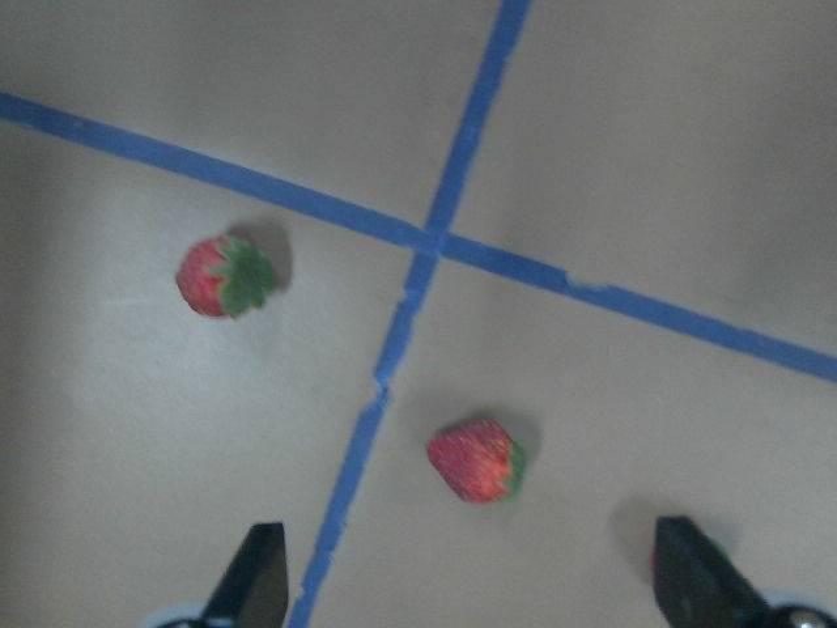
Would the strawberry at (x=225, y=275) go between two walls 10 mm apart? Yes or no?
no
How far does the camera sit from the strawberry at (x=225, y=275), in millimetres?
Approximately 209 mm.
